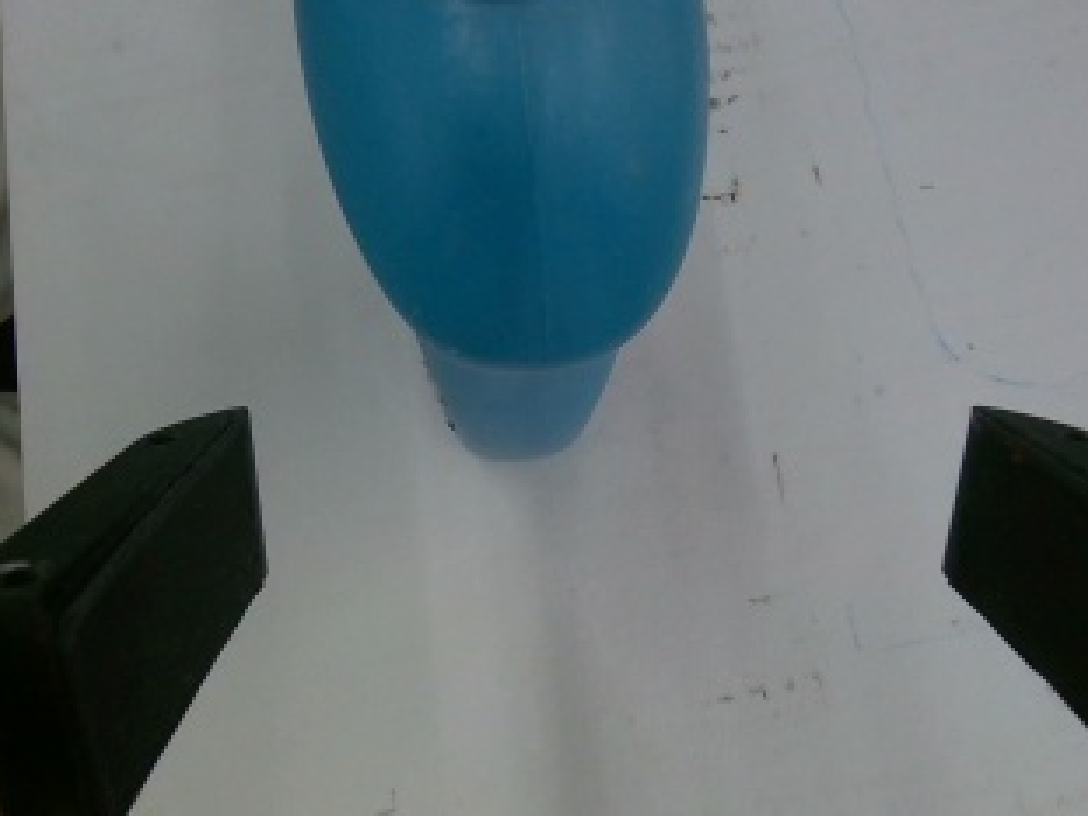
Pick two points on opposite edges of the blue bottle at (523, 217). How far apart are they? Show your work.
Physical span ≈ 4.7 cm
Endpoints: (344, 217), (694, 217)
Apparent span = 694 - 344 = 350 px
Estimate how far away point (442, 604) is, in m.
0.24
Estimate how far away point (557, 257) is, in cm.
9.6
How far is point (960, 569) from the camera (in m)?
0.10
